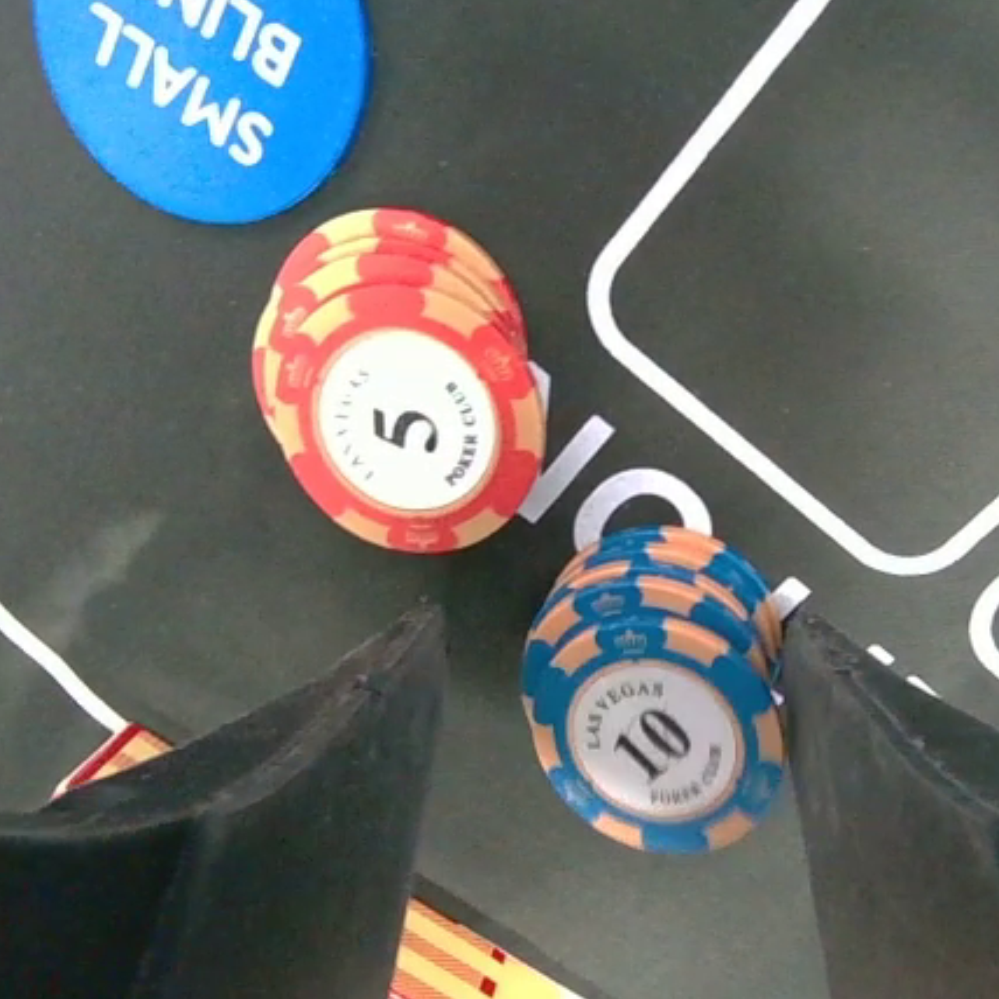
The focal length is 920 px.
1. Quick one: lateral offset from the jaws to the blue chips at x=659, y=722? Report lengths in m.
Right 0.007m.
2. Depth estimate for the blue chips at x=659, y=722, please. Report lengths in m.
Roughly 0.141m.
